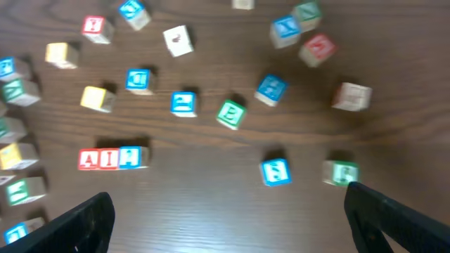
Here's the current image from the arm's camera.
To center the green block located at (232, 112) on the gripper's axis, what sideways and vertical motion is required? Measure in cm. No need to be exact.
1 cm to the right; 4 cm down
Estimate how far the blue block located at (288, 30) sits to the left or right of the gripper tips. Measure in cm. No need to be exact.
9 cm to the right
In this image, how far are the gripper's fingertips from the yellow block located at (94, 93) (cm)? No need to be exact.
31 cm
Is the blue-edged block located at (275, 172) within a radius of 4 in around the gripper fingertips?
no
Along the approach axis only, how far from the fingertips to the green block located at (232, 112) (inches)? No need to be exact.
9 in
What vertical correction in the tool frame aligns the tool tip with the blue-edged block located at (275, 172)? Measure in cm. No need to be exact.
11 cm down
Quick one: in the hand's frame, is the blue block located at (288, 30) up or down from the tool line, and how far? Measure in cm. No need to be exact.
6 cm up
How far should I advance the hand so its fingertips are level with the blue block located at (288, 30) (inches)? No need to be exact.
11 in
